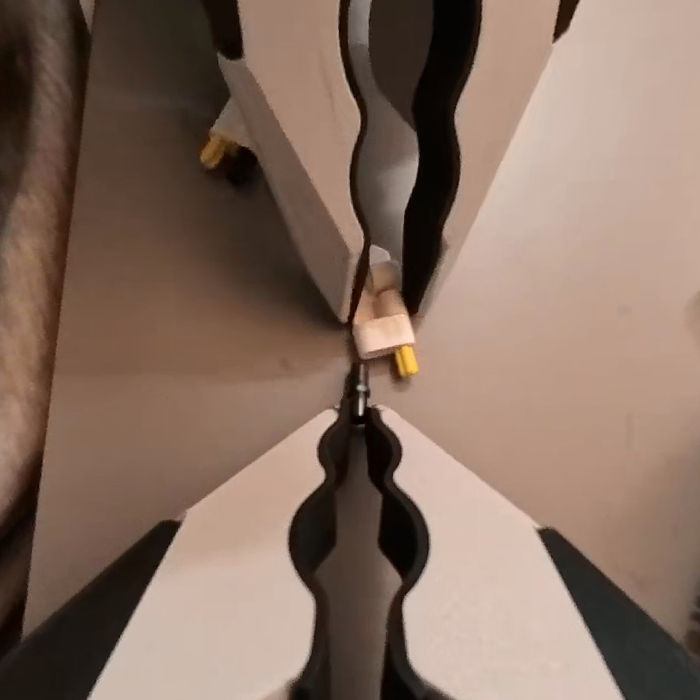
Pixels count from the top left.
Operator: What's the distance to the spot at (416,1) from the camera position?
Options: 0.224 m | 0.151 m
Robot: 0.151 m
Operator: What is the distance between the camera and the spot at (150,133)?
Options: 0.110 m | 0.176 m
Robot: 0.176 m
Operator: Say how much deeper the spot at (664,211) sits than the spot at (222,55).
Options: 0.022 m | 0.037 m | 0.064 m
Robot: 0.064 m
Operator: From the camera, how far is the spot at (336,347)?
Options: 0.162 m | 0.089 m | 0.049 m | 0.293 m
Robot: 0.162 m
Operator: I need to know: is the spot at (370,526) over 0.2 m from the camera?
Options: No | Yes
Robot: No
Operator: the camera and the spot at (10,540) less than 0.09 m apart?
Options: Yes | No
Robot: No
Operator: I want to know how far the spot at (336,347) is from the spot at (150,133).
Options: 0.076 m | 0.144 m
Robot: 0.076 m
